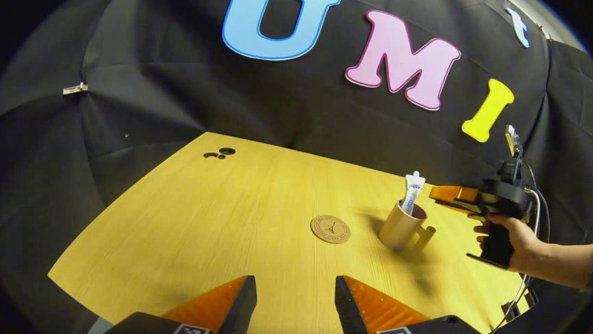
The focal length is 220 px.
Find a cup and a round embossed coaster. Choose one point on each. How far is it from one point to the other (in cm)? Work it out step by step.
Cup: pixel (404, 227), depth ≈ 41.9 cm
Round embossed coaster: pixel (330, 229), depth ≈ 45.9 cm
Difference across the image ≈ 15.6 cm
Depth difference = 45.9 − 41.9 = 4.0 cm
Straight-line distance = √(difference across the image² + depth difference²) = √(15.6² + 4.0²) = 16.1 cm
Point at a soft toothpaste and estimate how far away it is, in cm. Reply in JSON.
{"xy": [412, 192], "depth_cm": 41.9}
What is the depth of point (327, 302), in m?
0.296
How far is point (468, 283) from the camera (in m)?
0.369
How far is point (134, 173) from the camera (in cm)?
62.7
